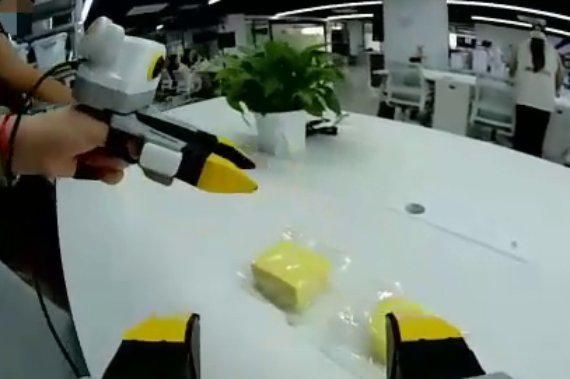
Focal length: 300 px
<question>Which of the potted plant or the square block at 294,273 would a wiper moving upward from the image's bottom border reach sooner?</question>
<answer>The square block.</answer>
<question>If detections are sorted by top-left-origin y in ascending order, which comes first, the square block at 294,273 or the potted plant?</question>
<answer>The potted plant.</answer>
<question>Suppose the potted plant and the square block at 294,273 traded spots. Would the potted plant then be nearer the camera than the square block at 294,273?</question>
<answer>Yes.</answer>
